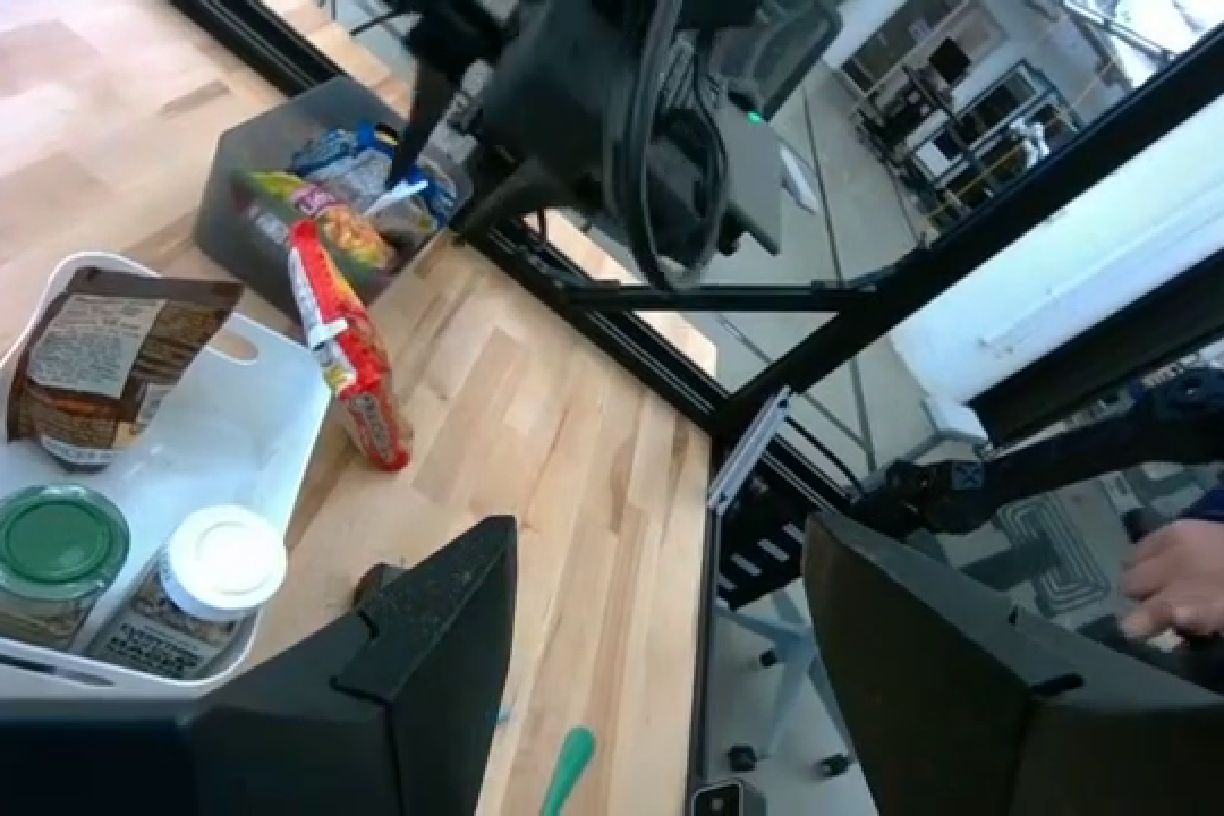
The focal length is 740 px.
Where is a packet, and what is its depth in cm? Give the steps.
Position in the image: (125, 327)
Edge pixels: (48, 305), (166, 393)
Size in pixels = √((166 - 48)² + (393 - 305)²) = 147 px
Real size ≈ 7.2 cm
Distance = focal length · real size / size in pixels = 740 · 7.2 / 147 = 36.2 cm
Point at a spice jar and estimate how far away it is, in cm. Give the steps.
Position in the image: (51, 547)
Edge pixels: (7, 636), (77, 486)
Size in pixels = √((77 - 7)² + (636 - 486)²) = 166 px
Real size ≈ 5.5 cm
Distance = focal length · real size / size in pixels = 740 · 5.5 / 166 = 24.5 cm
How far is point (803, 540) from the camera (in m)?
0.88
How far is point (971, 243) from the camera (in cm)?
64.2
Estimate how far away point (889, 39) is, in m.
4.90
